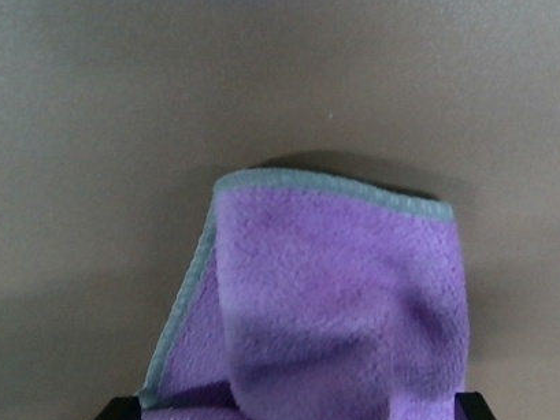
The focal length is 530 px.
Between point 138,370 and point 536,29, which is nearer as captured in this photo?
point 536,29

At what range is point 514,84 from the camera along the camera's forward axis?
14.6 centimetres

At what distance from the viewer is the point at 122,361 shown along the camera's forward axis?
0.198 meters

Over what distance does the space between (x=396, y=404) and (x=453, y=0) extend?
11.9 centimetres

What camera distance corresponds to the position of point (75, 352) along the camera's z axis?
19.7 centimetres

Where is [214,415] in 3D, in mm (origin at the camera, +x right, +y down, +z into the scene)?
(-20, 63, 165)

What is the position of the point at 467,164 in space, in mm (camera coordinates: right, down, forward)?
(57, -14, 157)

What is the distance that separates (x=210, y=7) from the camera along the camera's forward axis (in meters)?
0.145

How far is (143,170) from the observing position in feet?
0.545

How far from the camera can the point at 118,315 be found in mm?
190

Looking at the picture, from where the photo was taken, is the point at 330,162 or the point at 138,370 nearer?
the point at 330,162

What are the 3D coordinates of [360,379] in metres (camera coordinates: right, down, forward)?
(0.023, 0.049, 0.151)

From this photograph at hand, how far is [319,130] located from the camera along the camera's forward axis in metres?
0.157

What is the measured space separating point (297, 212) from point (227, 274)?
0.092ft

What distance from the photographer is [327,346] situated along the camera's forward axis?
15.5 centimetres

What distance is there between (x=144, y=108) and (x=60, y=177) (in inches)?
1.39

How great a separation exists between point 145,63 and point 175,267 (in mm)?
66

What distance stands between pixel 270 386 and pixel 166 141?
7.9 centimetres

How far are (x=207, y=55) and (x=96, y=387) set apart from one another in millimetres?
130

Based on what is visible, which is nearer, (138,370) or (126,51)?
(126,51)

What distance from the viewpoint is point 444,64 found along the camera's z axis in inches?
5.74
